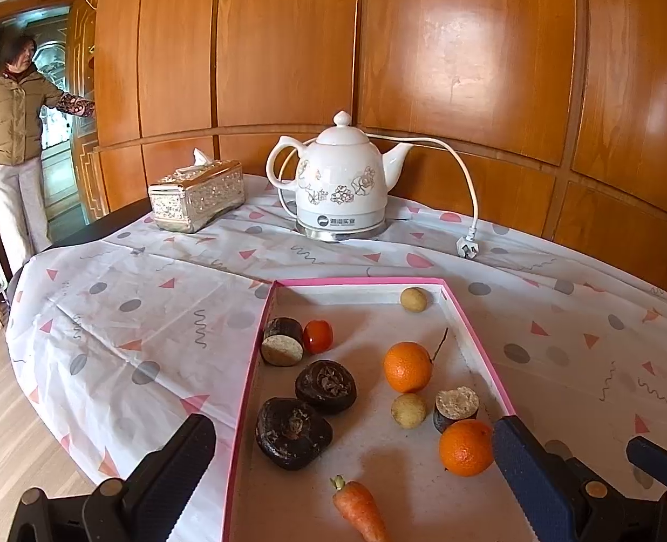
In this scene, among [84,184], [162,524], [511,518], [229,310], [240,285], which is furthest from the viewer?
[84,184]

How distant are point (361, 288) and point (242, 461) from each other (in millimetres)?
217

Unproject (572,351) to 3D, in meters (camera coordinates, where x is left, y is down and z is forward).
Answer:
(-0.264, 0.080, 0.289)

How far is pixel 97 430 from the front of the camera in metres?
0.211

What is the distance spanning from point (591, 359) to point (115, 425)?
477 millimetres

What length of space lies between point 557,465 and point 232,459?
16.7 cm

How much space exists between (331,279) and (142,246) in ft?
1.257

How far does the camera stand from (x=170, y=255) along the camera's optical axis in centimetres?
48.1

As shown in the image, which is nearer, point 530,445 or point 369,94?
point 530,445

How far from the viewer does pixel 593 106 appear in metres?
0.358

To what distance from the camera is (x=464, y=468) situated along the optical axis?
6.36 inches

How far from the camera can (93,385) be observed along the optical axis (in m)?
0.242

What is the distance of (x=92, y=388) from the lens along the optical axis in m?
0.239

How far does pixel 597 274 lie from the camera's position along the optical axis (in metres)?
0.419

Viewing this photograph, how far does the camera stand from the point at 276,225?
55.5 centimetres

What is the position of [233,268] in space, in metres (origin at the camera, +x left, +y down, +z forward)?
(0.135, -0.006, 0.436)

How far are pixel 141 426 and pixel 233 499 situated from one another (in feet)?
0.385

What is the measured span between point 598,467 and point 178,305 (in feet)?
1.490

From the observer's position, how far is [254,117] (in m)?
0.675

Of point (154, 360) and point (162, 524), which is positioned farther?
point (154, 360)

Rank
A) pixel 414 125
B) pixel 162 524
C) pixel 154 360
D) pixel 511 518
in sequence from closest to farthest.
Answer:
pixel 162 524 → pixel 511 518 → pixel 154 360 → pixel 414 125

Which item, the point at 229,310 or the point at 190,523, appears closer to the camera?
the point at 190,523

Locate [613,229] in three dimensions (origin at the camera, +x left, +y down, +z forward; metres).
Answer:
(-0.474, -0.094, 0.417)
